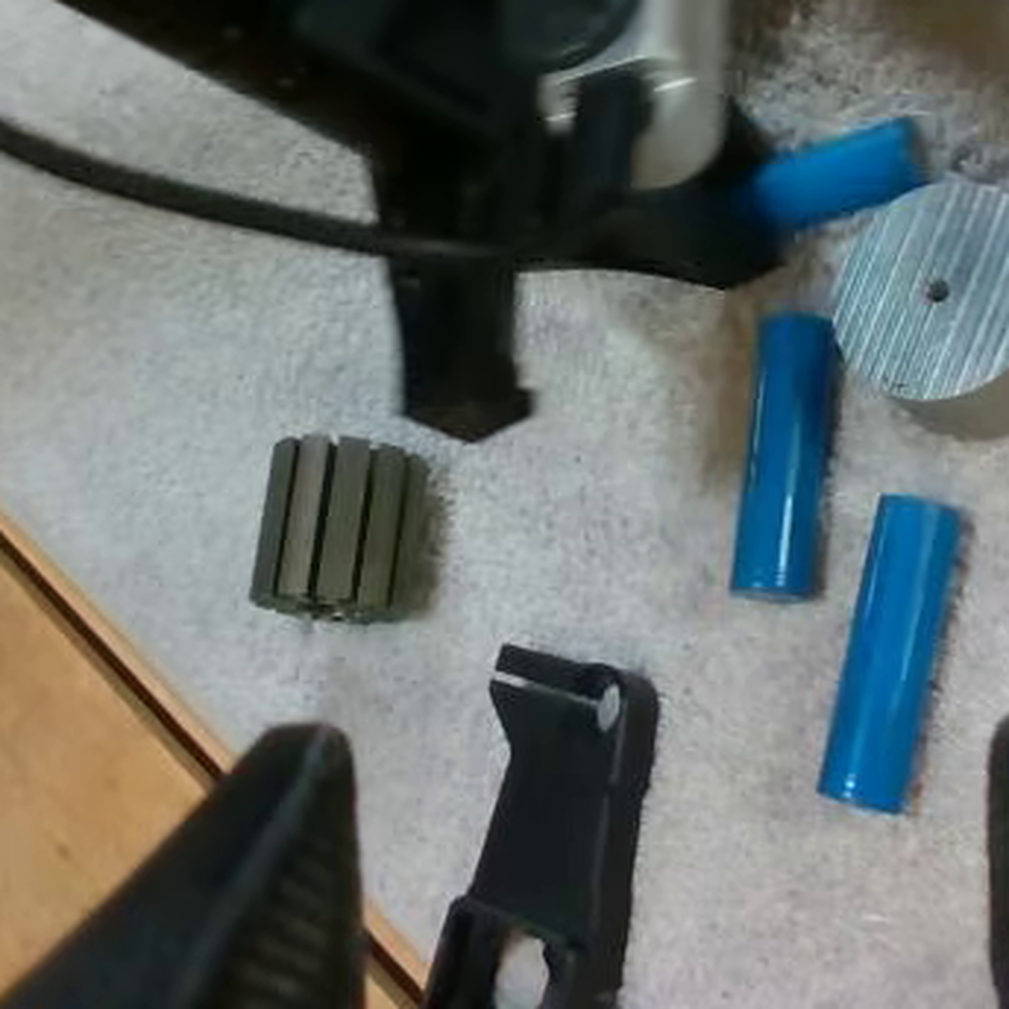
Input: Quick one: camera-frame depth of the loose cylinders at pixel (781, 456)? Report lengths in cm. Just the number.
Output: 39.0
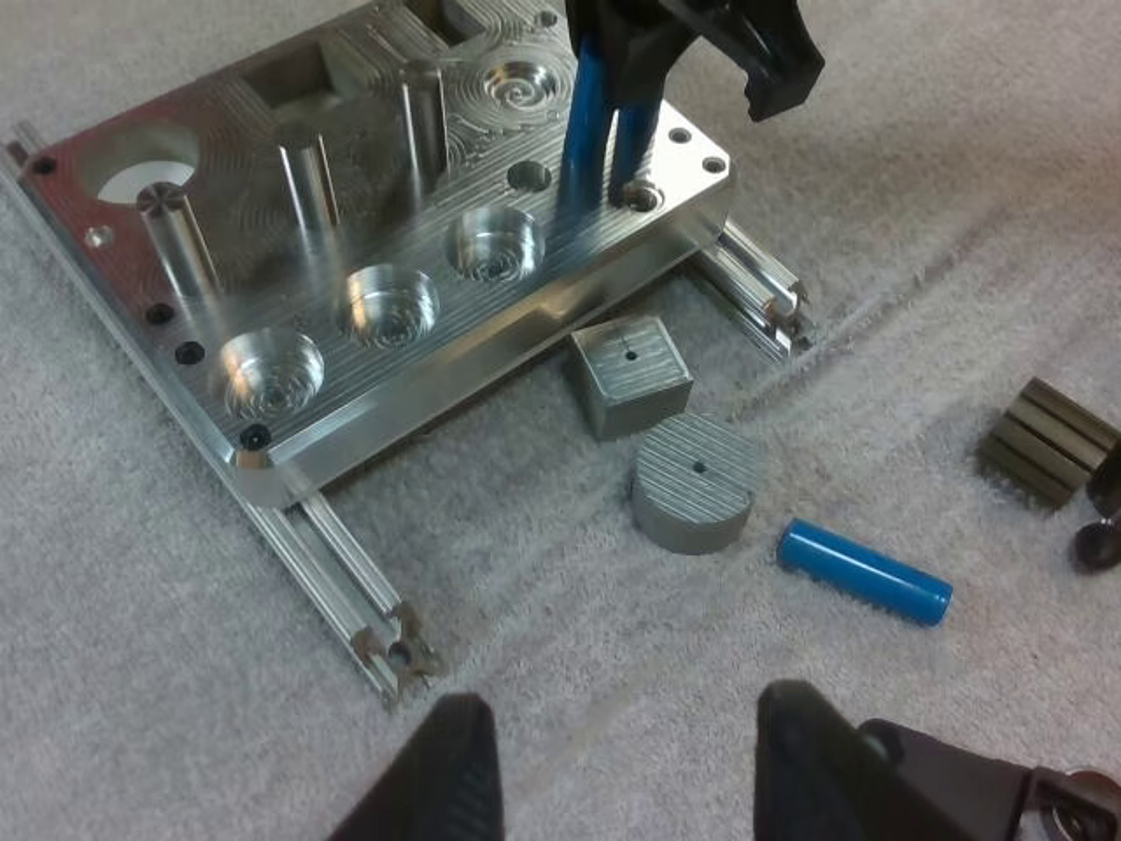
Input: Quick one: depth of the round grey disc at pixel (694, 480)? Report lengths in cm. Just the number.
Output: 39.5
